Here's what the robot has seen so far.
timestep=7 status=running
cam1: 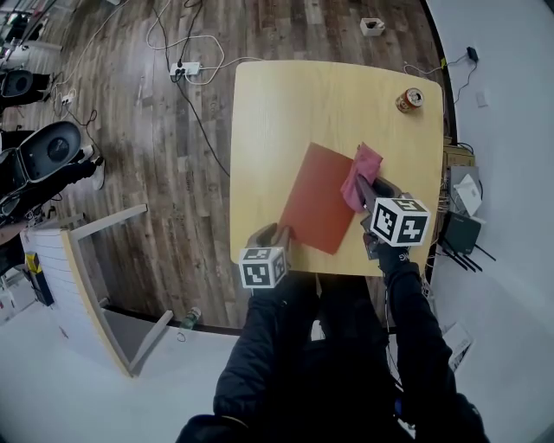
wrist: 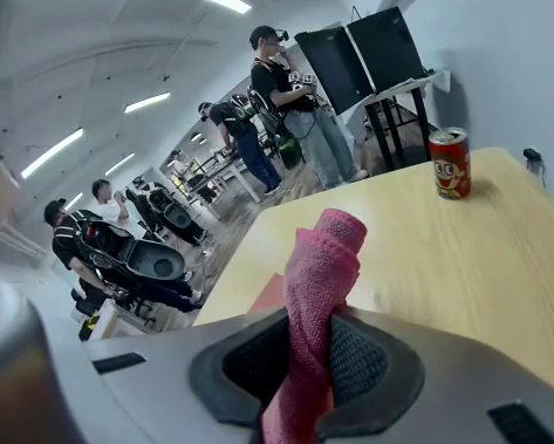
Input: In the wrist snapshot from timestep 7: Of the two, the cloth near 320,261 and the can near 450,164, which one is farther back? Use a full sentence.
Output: From the camera's viewpoint, the farther of the cloth near 320,261 and the can near 450,164 is the can.
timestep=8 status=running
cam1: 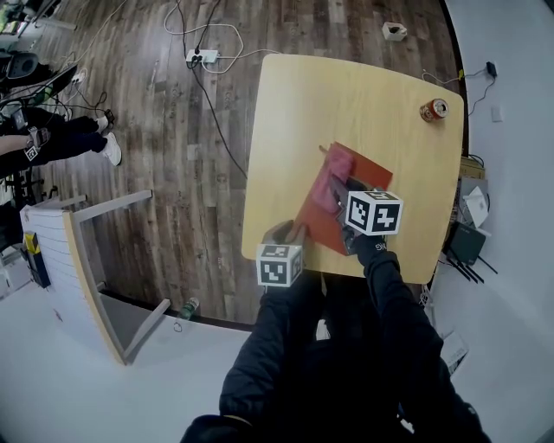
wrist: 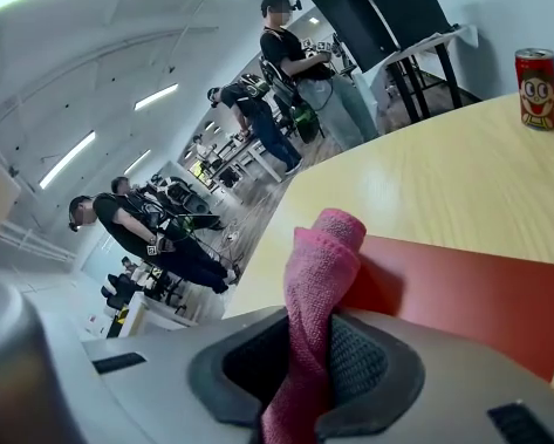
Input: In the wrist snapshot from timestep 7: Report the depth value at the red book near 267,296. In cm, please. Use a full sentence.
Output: The red book near 267,296 is at a depth of 22.7 cm.
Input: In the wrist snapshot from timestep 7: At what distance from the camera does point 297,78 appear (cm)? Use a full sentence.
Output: The distance between the lens and point 297,78 is 112.0 cm.
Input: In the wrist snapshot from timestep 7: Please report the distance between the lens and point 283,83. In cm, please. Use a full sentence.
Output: The image puts point 283,83 at a depth of 113.2 cm.
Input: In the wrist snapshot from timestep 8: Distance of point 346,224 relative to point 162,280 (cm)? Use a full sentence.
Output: Between point 162,280 and point 346,224, the distance is 334.9 cm.
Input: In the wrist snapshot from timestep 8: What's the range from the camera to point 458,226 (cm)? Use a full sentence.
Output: By my estimate, point 458,226 is 10.4 cm from the camera.
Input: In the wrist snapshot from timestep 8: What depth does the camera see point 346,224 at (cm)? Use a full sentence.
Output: Point 346,224 is at a depth of 9.9 cm.
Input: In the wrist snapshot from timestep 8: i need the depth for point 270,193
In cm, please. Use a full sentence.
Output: The distance from the camera to point 270,193 is 268.2 cm.
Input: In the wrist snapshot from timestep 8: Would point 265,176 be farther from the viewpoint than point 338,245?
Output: yes
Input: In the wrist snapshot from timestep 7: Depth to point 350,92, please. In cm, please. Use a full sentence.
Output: Measured from the camera, point 350,92 is 79.8 cm away.
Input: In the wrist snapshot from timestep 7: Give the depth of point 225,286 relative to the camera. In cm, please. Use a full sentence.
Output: The depth of point 225,286 is 37.7 cm.
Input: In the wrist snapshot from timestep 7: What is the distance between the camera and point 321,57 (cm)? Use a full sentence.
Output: Measured from the camera, point 321,57 is 68.3 cm away.
